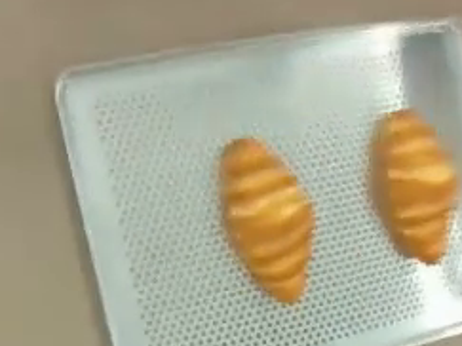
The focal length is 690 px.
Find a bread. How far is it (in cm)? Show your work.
Location: (267, 211)
Edges: (261, 143), (275, 296)
Size in pixels = √((275 − 261)² + (296 − 143)²) = 154 px
Actual size ≈ 13.0 cm
Depth = focal length × actual size ÷ size in pixels = 690 × 13.0 ÷ 154 = 58.2 cm
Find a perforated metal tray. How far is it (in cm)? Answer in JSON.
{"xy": [202, 341], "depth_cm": 59.9}
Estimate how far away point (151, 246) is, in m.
0.58
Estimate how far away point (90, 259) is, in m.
0.57
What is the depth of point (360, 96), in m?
0.61
